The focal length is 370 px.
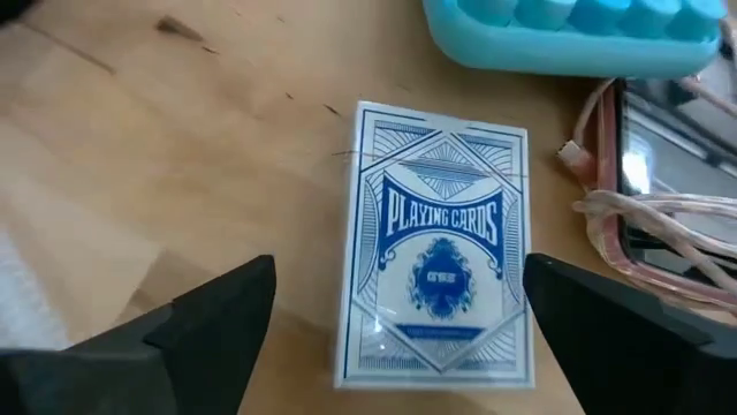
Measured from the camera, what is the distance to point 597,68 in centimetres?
12.9

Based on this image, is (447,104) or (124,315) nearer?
(124,315)

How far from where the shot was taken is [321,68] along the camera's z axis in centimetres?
14.7

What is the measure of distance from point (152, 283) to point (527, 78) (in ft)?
0.563

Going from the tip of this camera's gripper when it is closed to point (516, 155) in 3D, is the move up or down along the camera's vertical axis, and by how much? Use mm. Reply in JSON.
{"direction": "up", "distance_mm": 38}

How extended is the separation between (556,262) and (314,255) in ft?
0.249

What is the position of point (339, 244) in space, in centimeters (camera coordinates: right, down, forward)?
(-1.1, 1.3, 13.3)

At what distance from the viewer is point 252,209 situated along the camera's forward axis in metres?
0.129

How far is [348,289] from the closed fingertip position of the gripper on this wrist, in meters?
0.018

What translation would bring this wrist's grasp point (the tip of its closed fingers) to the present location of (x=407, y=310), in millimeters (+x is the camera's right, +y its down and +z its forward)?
(1, 13, 6)

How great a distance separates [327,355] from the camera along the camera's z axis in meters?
0.125

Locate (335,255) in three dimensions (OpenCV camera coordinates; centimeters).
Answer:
(-1.2, 1.6, 13.2)

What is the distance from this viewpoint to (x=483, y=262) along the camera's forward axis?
12.4 cm

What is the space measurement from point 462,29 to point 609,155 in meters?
0.080

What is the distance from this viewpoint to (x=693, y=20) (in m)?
0.127

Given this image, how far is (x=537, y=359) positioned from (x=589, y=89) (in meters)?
0.121

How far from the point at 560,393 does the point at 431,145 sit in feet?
0.350

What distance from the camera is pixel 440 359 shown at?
4.50 inches

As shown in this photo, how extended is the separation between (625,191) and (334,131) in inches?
4.42

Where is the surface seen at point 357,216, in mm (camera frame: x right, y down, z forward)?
(-4, 2, 118)

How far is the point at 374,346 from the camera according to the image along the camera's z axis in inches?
4.37

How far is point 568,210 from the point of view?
0.522 ft

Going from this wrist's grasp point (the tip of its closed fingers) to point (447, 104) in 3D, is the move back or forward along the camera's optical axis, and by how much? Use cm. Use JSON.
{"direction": "forward", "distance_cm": 4.7}
